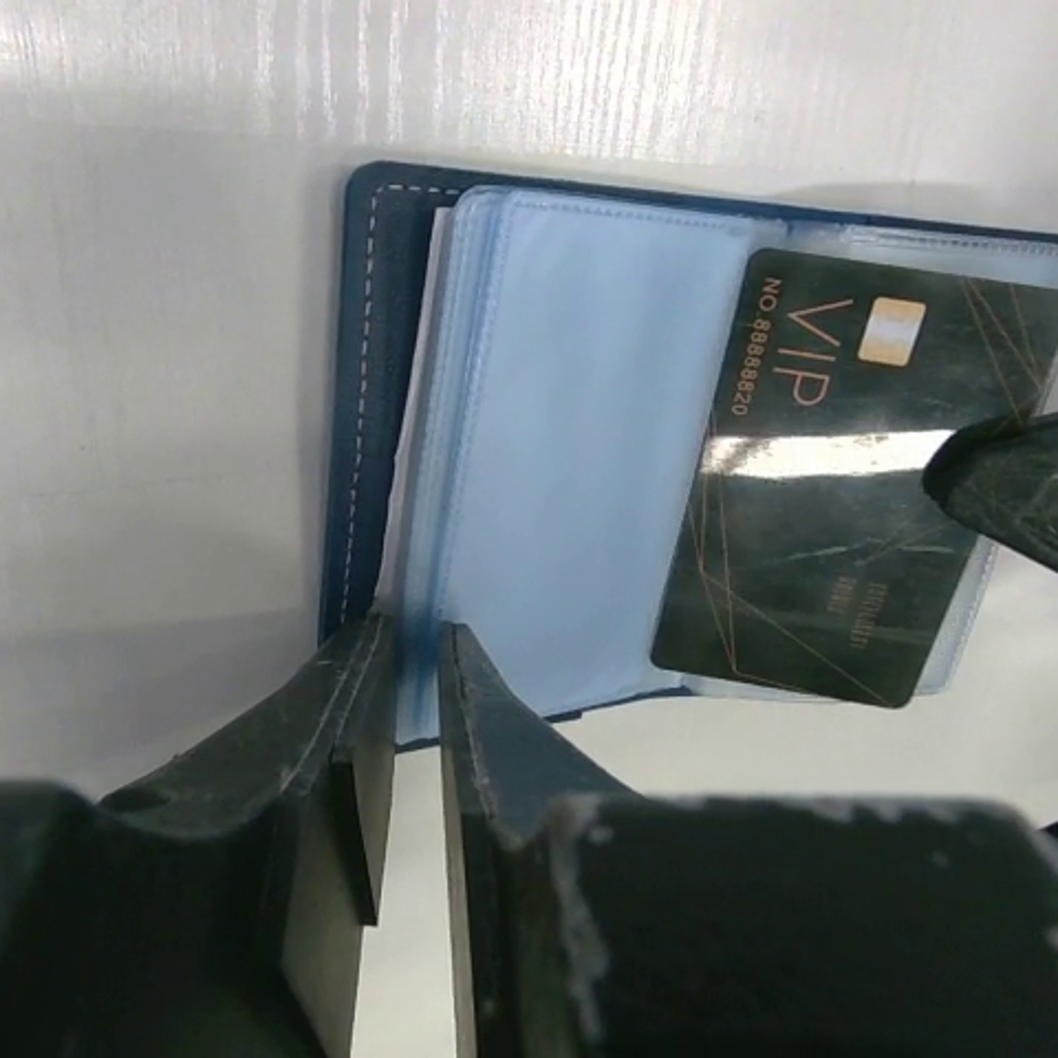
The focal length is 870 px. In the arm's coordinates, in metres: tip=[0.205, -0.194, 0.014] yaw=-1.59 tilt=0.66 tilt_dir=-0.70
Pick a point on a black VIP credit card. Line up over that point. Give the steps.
Black VIP credit card: pixel (818, 563)
Going straight down, the gripper lands at: (412, 631)
Error right in the picture: about 0.081 m
Error up in the picture: about 0.003 m
Picture right, in the arm's axes = (cos(yaw), sin(yaw)) = (cos(-1.59), sin(-1.59)) = (-0.019, -1.000)
Picture up, in the arm's axes = (-sin(yaw), cos(yaw)) = (1.000, -0.019)
Move = error right * picture right + error up * picture up = 0.081 * (-0.019, -1.000) + 0.003 * (1.000, -0.019) = (0.001, -0.081) m
Goal = tip + move = (0.205, -0.194) + (0.001, -0.081) = (0.206, -0.275) m
Distance to move = sqrt(0.001^2 + (-0.081)^2) = 0.081 m
Lined up before the move (within 0.02 m)? 0.081 >= 0.02, so no
